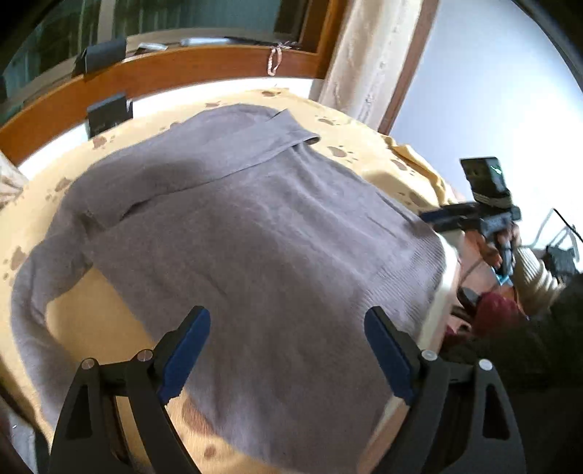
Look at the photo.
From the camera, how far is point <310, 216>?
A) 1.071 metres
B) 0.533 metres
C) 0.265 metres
C)
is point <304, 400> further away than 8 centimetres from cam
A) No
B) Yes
B)
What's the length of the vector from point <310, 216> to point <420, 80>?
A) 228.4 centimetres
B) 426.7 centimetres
A)
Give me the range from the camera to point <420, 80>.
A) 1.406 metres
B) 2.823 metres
A)
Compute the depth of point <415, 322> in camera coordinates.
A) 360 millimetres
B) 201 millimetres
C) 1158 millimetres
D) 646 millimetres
B)
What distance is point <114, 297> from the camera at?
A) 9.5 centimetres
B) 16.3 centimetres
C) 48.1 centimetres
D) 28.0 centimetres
B)
